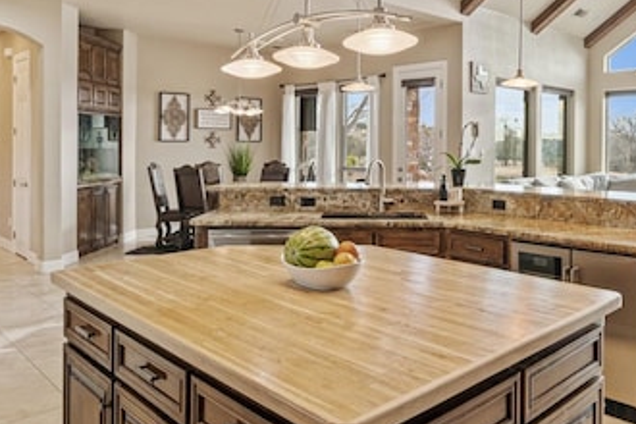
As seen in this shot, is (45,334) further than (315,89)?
No

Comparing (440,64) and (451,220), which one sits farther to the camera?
(440,64)

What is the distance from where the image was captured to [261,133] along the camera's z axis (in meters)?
9.26

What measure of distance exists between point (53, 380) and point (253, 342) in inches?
107

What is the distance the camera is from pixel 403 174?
25.3 ft

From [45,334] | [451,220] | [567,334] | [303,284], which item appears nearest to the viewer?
[567,334]

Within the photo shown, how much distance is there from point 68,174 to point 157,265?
14.9 ft

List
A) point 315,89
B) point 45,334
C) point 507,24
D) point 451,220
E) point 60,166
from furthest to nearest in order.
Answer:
point 315,89
point 507,24
point 60,166
point 45,334
point 451,220

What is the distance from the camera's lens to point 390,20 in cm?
200

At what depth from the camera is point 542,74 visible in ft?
26.6

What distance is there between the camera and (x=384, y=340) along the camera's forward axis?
1378 mm

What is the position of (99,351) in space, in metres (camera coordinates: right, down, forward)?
(-0.63, 0.40, 1.86)

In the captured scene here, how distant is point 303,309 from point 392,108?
6.39 metres

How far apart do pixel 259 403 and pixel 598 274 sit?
84.3 inches

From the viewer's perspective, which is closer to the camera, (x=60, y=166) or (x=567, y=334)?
(x=567, y=334)

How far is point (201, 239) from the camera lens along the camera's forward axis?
387 cm

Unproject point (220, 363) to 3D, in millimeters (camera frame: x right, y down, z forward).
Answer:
(-192, 309, 1275)

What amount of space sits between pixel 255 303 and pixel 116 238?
6519mm

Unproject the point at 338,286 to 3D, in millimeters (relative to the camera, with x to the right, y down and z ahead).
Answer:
(74, 225, 1822)

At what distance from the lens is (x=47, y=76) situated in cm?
600

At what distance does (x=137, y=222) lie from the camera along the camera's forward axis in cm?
825

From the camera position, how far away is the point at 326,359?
50.3 inches

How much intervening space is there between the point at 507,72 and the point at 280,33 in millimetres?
6138
